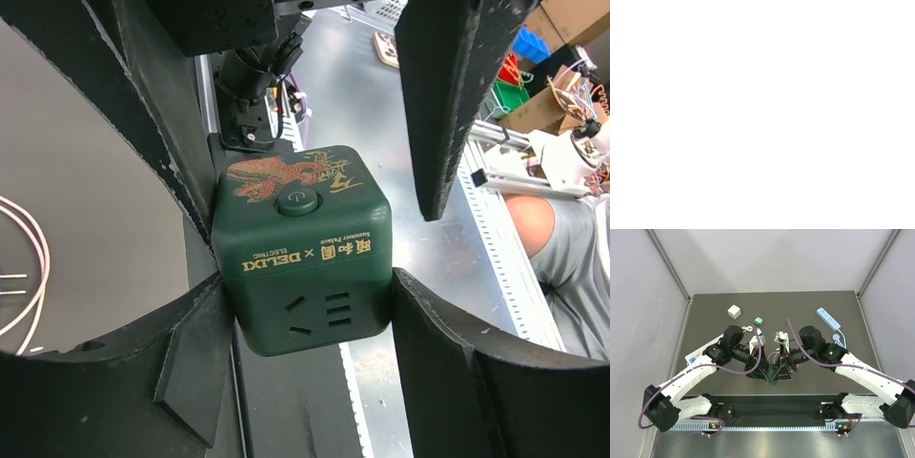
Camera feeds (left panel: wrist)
the cube at pixel [300, 248] observed depth: 4.4 inches
the cube at pixel [300, 248] real width: 2.1 inches
